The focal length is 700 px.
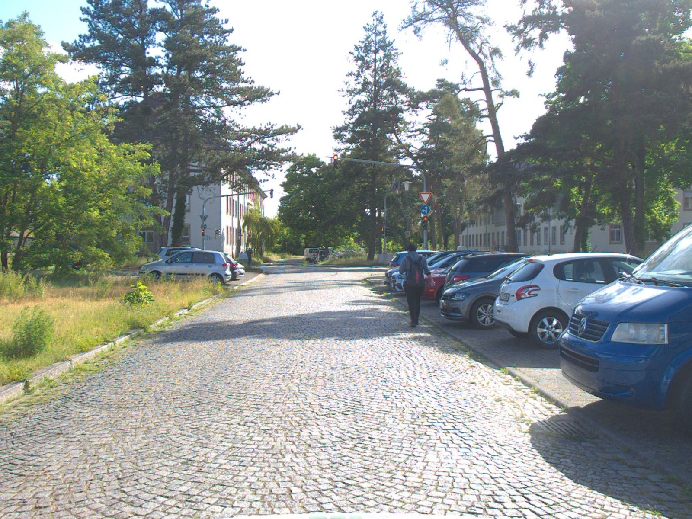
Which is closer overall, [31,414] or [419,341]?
[31,414]

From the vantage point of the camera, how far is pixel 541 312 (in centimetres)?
1151

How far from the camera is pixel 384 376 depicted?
28.1ft

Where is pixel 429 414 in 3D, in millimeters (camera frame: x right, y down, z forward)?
(818, 1445, 6885)

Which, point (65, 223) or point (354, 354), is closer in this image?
point (354, 354)

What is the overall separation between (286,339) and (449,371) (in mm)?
3854

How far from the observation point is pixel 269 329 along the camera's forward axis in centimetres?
1343

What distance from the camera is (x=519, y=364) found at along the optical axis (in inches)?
391

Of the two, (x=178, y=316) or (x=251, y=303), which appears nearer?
(x=178, y=316)

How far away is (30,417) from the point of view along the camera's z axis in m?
6.85

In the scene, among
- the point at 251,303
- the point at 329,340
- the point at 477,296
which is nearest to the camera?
the point at 329,340

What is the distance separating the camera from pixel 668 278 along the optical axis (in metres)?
6.67

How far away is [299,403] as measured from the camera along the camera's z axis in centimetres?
719

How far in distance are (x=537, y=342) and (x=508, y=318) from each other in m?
0.60

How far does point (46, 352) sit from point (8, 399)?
2.00 m

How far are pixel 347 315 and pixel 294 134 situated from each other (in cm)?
3571

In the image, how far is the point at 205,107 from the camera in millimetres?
53576

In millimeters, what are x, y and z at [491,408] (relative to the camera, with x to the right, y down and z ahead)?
(1473, 1438, 7101)

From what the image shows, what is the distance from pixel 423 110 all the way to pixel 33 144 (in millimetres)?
45232

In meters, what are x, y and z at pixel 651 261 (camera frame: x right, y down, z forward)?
(3.23, 0.02, 7.49)

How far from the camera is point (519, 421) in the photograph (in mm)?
6685

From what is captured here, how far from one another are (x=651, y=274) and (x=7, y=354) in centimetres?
779

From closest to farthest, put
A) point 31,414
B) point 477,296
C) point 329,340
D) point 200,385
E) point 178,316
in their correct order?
point 31,414
point 200,385
point 329,340
point 477,296
point 178,316
